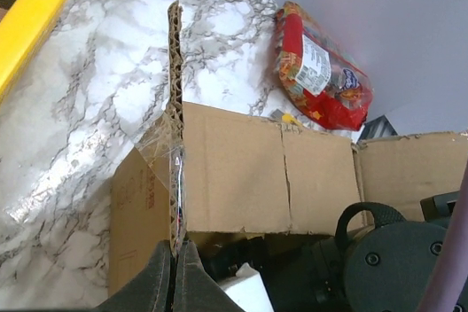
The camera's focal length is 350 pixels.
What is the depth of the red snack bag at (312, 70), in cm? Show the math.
Actual size ≈ 21.1 cm
Endpoints: (276, 34), (363, 121)
Apparent size = sqrt((363 - 276)^2 + (121 - 34)^2) = 123 px
Distance = focal length * actual size / apparent size = 350 * 21.1 / 123 = 60.0 cm
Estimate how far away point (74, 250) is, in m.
0.360
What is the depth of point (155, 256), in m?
0.122
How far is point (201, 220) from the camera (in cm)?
22.0
